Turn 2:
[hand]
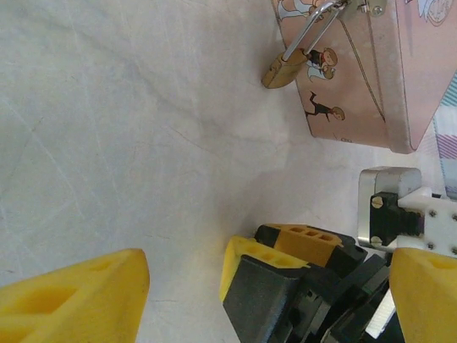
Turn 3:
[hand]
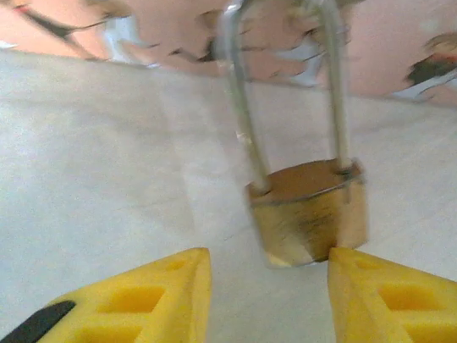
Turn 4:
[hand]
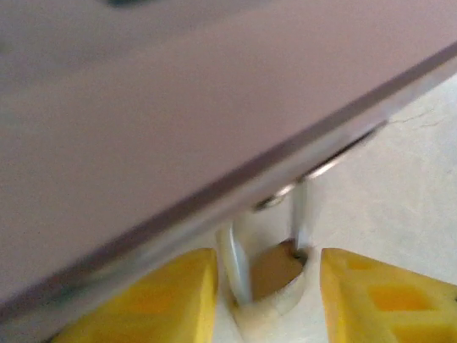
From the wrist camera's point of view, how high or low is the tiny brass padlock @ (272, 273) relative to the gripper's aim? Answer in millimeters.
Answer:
down: 18
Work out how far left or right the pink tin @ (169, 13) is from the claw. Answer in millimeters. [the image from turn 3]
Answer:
left: 26
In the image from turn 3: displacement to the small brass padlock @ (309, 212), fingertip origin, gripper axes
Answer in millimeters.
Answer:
right: 10, up: 21, back: 3
